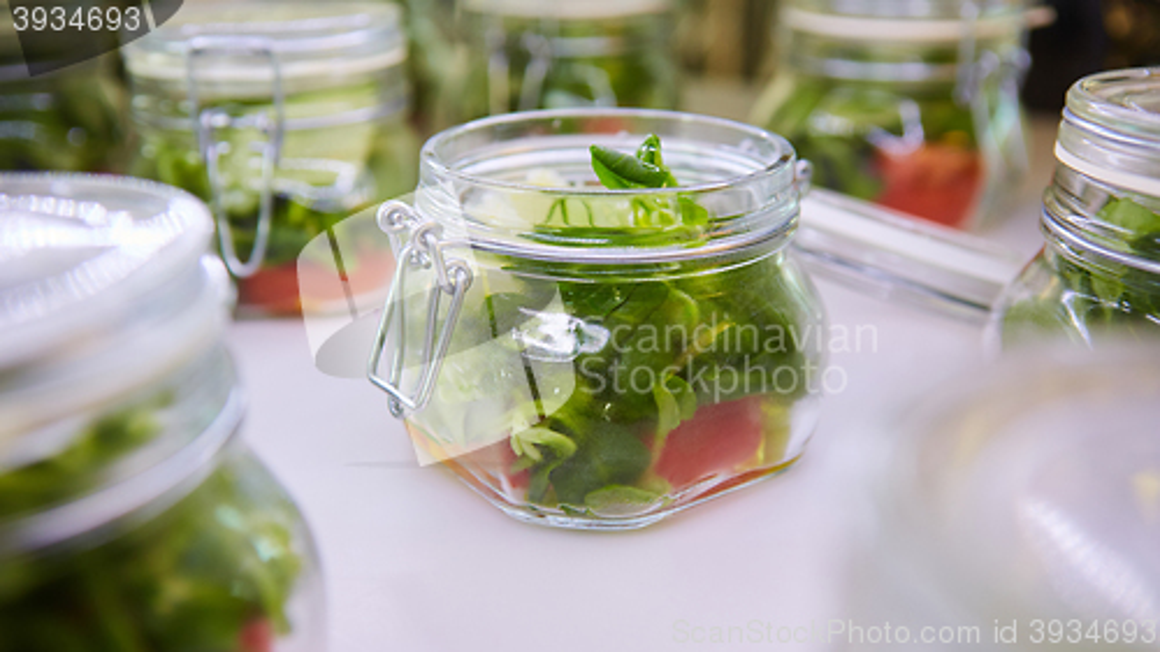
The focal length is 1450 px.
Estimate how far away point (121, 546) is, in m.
0.27
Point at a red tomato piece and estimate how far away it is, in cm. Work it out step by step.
Position in the image: (931, 182)
Endpoints: (882, 179), (980, 186)
Span in the image = √((980 − 882)² + (186 − 179)²) = 98 px
True span ≈ 3.6 cm
Distance from the camera = focal length × true span / span in the image = 1450 × 3.6 / 98 = 53.3 cm
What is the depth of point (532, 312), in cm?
35.1
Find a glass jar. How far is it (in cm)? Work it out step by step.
Position in the image: (602, 314)
Endpoints: (393, 291), (824, 342)
Span in the image = √((824 − 393)² + (342 − 291)²) = 434 px
True span ≈ 10.6 cm
Distance from the camera = focal length × true span / span in the image = 1450 × 10.6 / 434 = 35.4 cm
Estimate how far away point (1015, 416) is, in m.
0.31
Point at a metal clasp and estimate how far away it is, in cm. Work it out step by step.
Position in the image: (221, 147)
Endpoints: (230, 38), (247, 274)
Span in the image = √((247 − 230)² + (274 − 38)²) = 237 px
True span ≈ 7.6 cm
Distance from the camera = focal length × true span / span in the image = 1450 × 7.6 / 237 = 46.5 cm
